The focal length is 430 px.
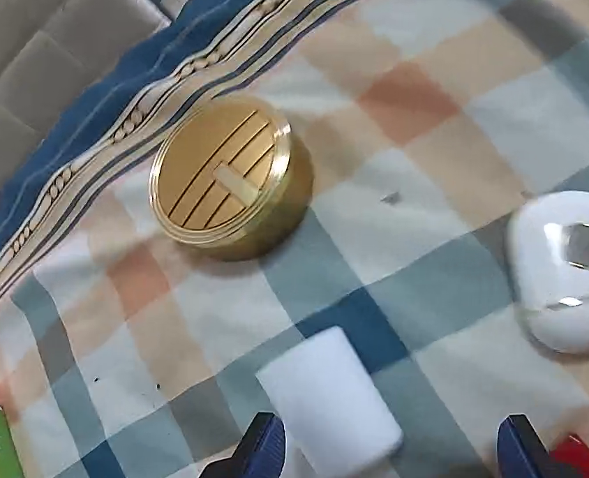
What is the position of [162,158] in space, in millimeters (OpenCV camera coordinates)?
(-59, -36, 183)

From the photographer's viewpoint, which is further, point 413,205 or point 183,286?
point 183,286

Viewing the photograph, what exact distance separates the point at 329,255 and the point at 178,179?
72mm

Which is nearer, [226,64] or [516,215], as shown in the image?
[516,215]

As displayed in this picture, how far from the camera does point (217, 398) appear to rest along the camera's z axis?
170 mm

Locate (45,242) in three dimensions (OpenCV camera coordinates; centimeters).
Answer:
(-15.7, -0.5, 23.8)

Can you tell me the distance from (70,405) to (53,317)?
51 millimetres

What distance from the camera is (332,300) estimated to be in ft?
0.532

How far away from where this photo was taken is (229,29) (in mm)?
212

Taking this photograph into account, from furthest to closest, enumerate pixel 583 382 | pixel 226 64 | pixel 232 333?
pixel 226 64 → pixel 232 333 → pixel 583 382

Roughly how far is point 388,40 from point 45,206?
0.219 m

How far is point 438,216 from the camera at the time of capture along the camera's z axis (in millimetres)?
156

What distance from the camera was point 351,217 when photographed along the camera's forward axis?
0.168 m

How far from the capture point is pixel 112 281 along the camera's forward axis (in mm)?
208

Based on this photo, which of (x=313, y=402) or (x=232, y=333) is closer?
(x=313, y=402)

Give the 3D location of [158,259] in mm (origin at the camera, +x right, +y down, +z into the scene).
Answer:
(-66, 8, 199)

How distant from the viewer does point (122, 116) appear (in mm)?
232

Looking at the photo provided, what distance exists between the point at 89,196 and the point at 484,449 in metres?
0.234

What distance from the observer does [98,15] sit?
522mm

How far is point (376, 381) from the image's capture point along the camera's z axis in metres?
0.148

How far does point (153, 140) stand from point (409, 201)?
0.139 m

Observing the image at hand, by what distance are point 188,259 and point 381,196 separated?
0.090 m

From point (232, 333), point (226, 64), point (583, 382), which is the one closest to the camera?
point (583, 382)
